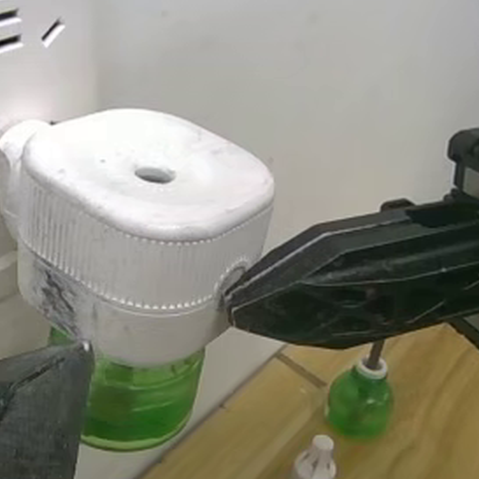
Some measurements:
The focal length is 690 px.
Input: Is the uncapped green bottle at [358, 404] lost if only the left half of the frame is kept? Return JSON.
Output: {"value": "yes"}
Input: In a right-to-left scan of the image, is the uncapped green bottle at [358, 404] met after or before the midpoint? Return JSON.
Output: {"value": "before"}
